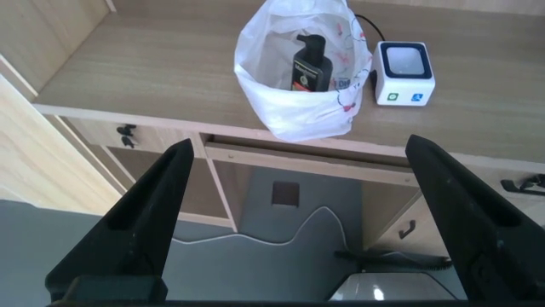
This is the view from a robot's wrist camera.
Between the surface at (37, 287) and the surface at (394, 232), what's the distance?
49.2 in
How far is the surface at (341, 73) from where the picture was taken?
22.3 in
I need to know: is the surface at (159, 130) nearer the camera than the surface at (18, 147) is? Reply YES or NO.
YES
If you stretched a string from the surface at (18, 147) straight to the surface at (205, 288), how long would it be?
27.5 in
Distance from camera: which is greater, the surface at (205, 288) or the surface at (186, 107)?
the surface at (205, 288)
